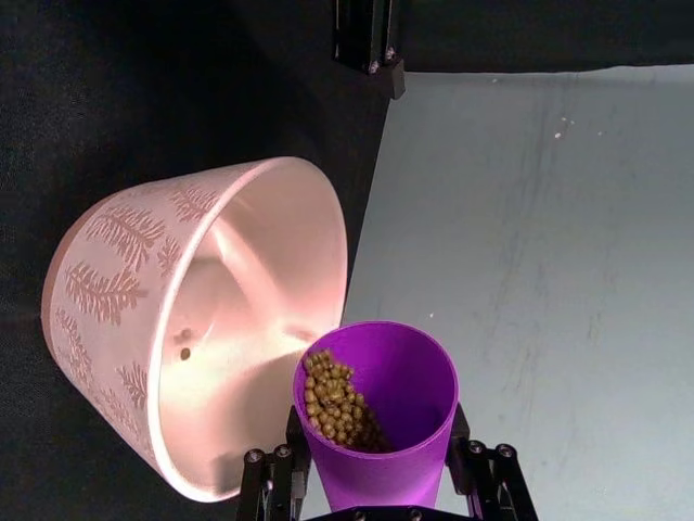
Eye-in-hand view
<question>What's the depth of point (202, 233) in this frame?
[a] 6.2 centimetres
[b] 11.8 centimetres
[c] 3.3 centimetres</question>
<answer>[b] 11.8 centimetres</answer>
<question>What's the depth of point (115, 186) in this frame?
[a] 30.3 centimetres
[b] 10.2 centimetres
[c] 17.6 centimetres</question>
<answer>[c] 17.6 centimetres</answer>
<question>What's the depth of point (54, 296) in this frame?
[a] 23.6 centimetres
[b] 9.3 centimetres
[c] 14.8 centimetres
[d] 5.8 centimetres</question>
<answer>[c] 14.8 centimetres</answer>
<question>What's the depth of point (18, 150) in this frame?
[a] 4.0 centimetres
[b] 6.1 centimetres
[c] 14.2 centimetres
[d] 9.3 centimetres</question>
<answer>[c] 14.2 centimetres</answer>
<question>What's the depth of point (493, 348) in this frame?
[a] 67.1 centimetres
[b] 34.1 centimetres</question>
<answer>[a] 67.1 centimetres</answer>
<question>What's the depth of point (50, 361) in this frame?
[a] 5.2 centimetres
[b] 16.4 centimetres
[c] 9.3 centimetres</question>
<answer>[b] 16.4 centimetres</answer>
